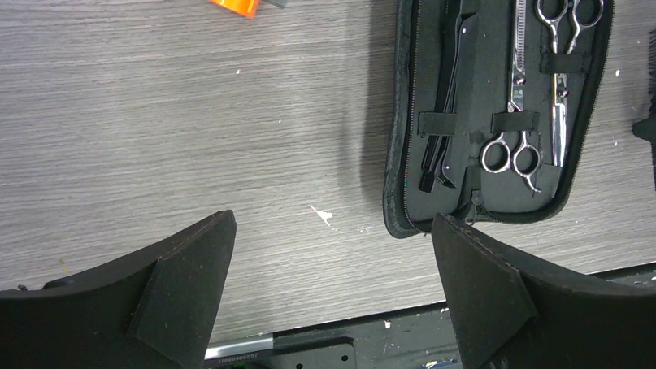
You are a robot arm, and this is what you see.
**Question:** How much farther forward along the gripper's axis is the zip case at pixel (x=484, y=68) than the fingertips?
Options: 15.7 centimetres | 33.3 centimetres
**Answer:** 15.7 centimetres

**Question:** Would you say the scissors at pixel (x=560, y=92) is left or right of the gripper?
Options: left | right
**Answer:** right

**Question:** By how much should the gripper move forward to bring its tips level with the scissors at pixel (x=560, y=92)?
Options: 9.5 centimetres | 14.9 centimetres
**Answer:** 14.9 centimetres

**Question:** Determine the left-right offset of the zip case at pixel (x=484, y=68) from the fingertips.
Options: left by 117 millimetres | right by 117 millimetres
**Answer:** right by 117 millimetres

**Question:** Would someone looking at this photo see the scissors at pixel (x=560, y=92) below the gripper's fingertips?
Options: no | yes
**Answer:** no

